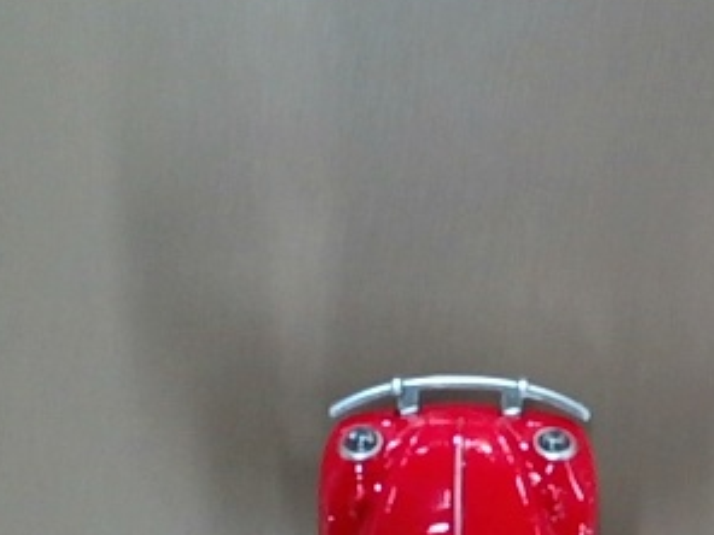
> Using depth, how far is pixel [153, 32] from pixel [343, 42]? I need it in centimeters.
That's roughly 3.1 cm.
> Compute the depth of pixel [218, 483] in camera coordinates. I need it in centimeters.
The depth is 16.5 cm.
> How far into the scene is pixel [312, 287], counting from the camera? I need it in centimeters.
Its depth is about 16.2 cm.
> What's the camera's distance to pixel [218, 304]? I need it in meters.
The depth is 0.164 m.
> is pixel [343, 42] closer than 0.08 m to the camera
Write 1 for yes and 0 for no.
0
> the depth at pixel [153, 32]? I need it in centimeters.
16.3 cm from the camera.
